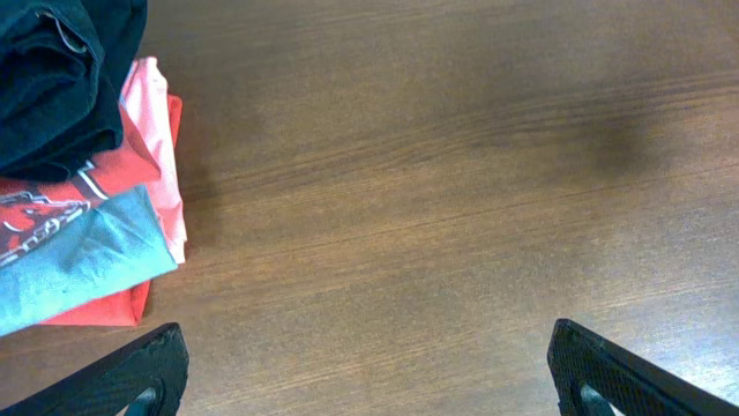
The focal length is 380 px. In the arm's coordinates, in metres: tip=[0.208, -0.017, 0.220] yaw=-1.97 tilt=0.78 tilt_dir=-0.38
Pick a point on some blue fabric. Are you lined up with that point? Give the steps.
Blue fabric: pixel (106, 253)
Where the gripper would land if lowered straight down: (374, 335)
Gap right in the picture ≈ -0.198 m
Gap up in the picture ≈ 0.055 m
Picture right, in the arm's axes = (cos(yaw), sin(yaw)) = (cos(-1.97), sin(-1.97)) = (-0.389, -0.921)
Picture up, in the arm's axes = (-sin(yaw), cos(yaw)) = (0.921, -0.389)
Move = gap right * picture right + gap up * picture up = -0.198 * (-0.389, -0.921) + 0.055 * (0.921, -0.389) = (0.128, 0.161) m
Goal = tip + move = (0.208, -0.017) + (0.128, 0.161) = (0.336, 0.144) m
Distance to move = sqrt(0.128^2 + 0.161^2) = 0.206 m
Lined up (within 0.02 m)? 0.206 >= 0.02, so no
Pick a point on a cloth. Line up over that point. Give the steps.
Cloth: pixel (67, 44)
Where the gripper would land if lowered straight down: (374, 335)
Gap right in the picture ≈ -0.171 m
Gap up in the picture ≈ 0.153 m
Picture right, in the arm's axes = (cos(yaw), sin(yaw)) = (cos(-1.97), sin(-1.97)) = (-0.389, -0.921)
Picture up, in the arm's axes = (-sin(yaw), cos(yaw)) = (0.921, -0.389)
Move = gap right * picture right + gap up * picture up = -0.171 * (-0.389, -0.921) + 0.153 * (0.921, -0.389) = (0.207, 0.098) m
Goal = tip + move = (0.208, -0.017) + (0.207, 0.098) = (0.415, 0.081) m
Distance to move = sqrt(0.207^2 + 0.098^2) = 0.229 m
Lined up before moving (within 0.02 m)? 0.229 >= 0.02, so no
